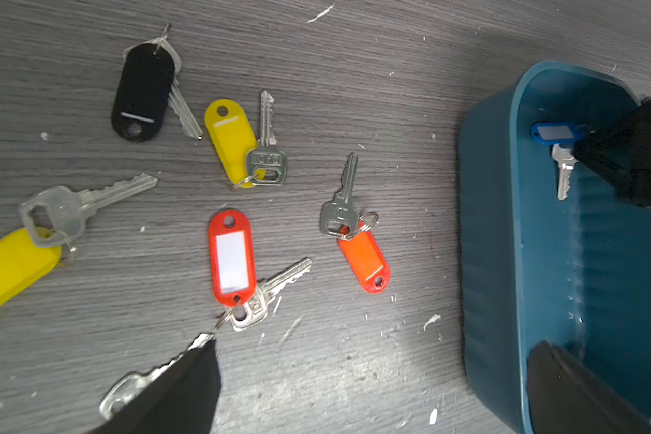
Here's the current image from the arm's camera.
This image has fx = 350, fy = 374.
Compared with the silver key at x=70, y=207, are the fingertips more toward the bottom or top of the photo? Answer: Bottom.
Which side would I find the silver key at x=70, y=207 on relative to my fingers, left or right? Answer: Left.
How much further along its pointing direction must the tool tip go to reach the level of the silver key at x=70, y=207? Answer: About 77 millimetres.
